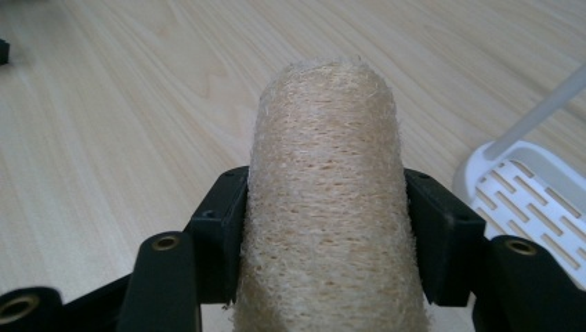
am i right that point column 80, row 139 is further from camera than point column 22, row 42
No.
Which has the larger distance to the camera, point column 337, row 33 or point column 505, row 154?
Point column 337, row 33, it's more distant.
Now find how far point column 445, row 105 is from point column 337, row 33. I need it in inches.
I'd say 4.0 inches.
